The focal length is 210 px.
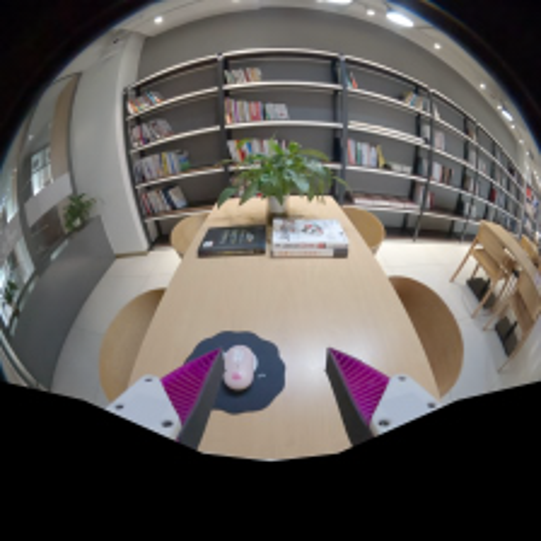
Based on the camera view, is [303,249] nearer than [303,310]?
No

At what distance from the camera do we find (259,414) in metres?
0.32

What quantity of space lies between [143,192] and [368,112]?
8.869 ft

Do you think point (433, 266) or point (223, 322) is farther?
point (433, 266)

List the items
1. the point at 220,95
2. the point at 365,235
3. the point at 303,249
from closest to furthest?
the point at 303,249 < the point at 365,235 < the point at 220,95

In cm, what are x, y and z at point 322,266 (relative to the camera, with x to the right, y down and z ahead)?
(16.5, -1.0, 66.8)

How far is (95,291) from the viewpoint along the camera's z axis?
1.79 meters

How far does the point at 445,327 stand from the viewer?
47.1cm

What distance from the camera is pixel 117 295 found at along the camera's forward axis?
1.74m

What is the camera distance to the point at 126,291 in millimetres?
1797

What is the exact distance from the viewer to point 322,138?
6.161 ft

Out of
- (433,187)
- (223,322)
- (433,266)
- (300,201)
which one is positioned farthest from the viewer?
(433,187)

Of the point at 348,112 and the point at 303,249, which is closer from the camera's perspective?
the point at 303,249

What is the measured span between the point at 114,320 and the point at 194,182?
2086mm

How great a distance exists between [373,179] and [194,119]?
212.4cm

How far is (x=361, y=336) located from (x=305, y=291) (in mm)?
204

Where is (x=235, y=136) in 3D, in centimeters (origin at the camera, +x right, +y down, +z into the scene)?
(-36.9, -138.4, 185.5)

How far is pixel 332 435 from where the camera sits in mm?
276

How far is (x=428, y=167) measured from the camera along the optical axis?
64.66 inches

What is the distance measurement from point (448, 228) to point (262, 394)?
3616mm

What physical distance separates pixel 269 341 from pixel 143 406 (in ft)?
1.31

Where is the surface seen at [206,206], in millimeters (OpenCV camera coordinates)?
(-707, -695, 2174)

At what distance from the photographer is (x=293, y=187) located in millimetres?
698
